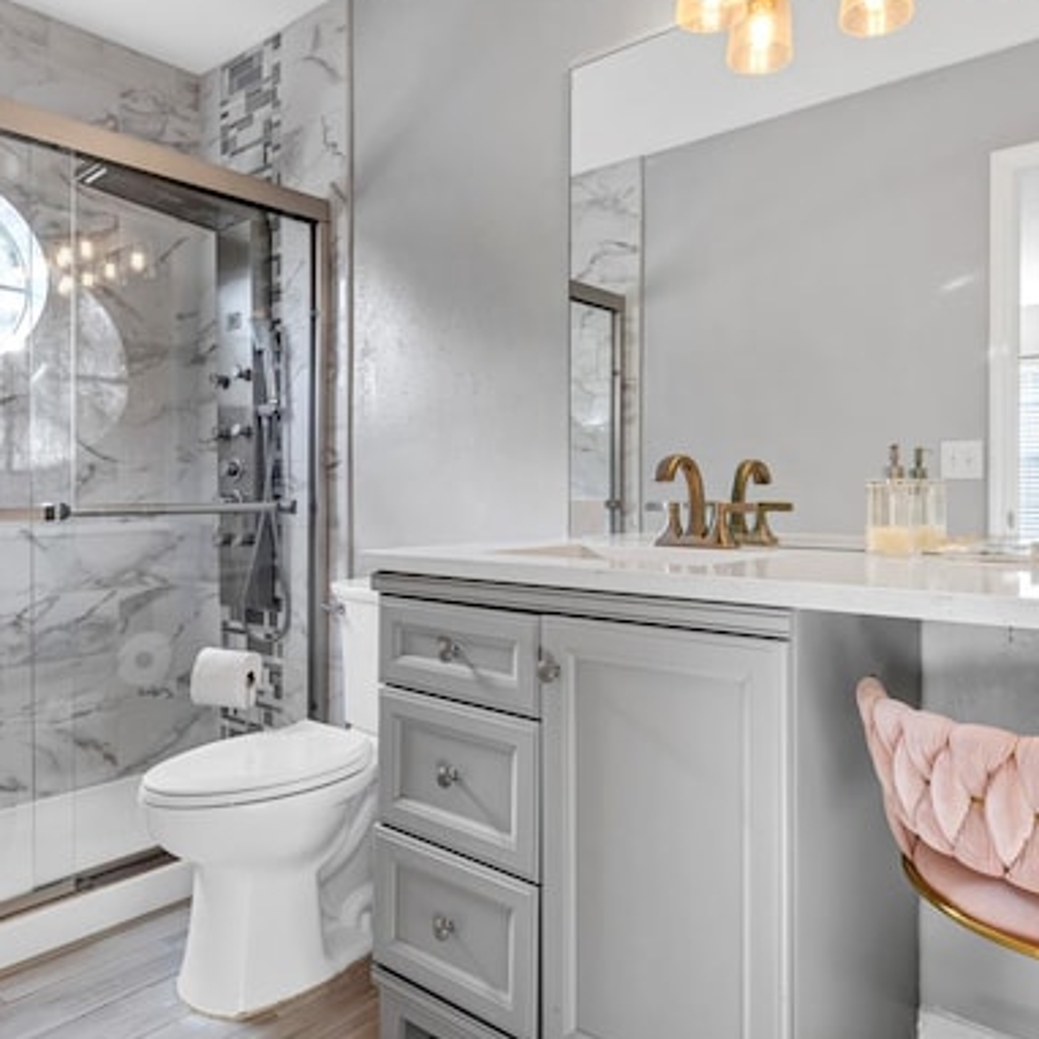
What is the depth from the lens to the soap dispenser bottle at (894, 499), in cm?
143.2
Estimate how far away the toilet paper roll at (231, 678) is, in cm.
224.2
